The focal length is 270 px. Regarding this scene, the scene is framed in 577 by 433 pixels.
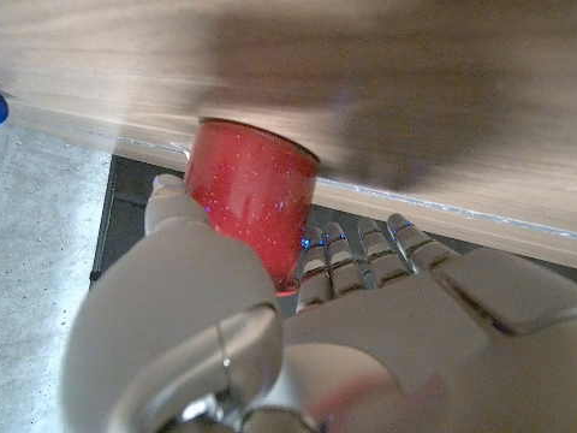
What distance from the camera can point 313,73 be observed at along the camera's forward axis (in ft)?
0.252

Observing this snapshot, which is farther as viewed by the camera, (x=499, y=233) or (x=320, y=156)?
(x=499, y=233)

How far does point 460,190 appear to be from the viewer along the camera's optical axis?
0.144 meters

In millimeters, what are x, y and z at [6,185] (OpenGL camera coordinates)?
(-639, 63, -681)

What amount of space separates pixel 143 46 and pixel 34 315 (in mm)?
968

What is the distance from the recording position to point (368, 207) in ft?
1.129

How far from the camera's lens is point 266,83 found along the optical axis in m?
0.092

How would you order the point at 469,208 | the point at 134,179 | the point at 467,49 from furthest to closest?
the point at 134,179 → the point at 469,208 → the point at 467,49

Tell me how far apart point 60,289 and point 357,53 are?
102.0 cm

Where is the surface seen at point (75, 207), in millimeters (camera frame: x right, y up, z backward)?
(-586, 22, -806)

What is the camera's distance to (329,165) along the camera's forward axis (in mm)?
177

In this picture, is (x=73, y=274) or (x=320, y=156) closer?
(x=320, y=156)

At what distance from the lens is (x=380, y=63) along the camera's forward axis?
0.063 m

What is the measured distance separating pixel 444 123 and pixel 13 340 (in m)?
1.049

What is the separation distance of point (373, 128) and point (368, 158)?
0.127 feet

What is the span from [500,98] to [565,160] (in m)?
0.043

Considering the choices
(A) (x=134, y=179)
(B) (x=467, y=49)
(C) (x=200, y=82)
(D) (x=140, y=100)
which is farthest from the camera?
(A) (x=134, y=179)

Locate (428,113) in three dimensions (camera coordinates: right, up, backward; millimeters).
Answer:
(42, 28, -77)

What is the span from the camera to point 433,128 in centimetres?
8.5

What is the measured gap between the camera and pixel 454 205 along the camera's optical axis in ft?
0.603

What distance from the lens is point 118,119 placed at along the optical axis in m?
0.238

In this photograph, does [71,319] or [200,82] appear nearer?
[200,82]

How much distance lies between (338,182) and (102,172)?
85.5 cm
